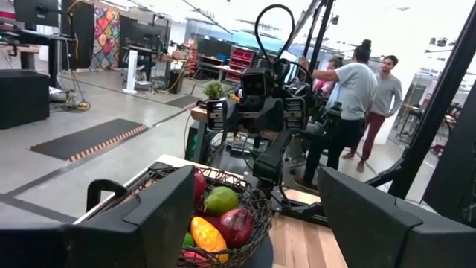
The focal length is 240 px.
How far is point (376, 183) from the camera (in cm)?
66.5
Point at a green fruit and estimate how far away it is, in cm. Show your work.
Pixel: (222, 201)
Edge pixels: (205, 208), (235, 193)
Size in pixels = sqrt((235 - 205)**2 + (208 - 193)**2) = 34 px
Physical size ~ 8.1 cm
Depth = focal length * physical size / size in pixels = 240 * 8.1 / 34 = 57.2 cm
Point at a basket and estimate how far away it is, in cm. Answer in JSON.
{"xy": [253, 200], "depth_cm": 61.7}
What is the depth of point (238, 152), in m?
2.78
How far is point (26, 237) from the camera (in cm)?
3.4
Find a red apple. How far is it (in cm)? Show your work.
Pixel: (236, 219)
Edge pixels: (222, 235), (253, 219)
Size in pixels = sqrt((253 - 222)**2 + (235 - 219)**2) = 35 px
Physical size ~ 7.7 cm
Depth = focal length * physical size / size in pixels = 240 * 7.7 / 35 = 52.8 cm
